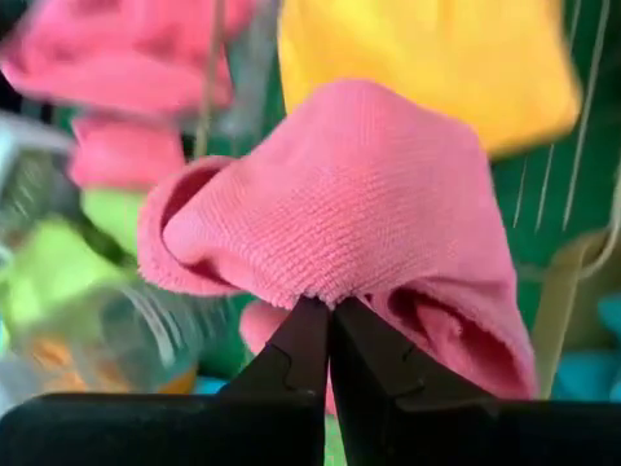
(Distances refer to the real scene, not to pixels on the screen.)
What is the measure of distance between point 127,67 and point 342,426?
320 mm

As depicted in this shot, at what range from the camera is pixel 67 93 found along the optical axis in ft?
1.02

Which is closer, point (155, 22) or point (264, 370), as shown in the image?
point (264, 370)

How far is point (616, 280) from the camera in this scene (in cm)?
30.9

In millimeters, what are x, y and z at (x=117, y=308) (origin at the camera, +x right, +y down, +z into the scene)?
(-118, 46, 245)

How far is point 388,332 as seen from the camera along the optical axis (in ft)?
0.26

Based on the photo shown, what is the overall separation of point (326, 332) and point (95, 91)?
31.7cm

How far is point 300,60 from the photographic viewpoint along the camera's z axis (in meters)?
0.28

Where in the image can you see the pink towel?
(361, 221)

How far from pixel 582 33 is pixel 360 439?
0.36 metres

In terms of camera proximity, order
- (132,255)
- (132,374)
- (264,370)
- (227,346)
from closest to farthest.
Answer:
(264,370), (132,374), (132,255), (227,346)

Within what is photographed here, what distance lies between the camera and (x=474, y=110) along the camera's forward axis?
239 millimetres

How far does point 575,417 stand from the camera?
0.04 metres

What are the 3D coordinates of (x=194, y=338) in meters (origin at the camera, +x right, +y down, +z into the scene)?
(-0.080, 0.073, 0.282)

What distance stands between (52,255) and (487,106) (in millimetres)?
313

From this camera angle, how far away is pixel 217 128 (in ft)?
1.15

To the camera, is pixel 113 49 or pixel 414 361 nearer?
pixel 414 361

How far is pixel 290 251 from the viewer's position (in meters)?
0.10
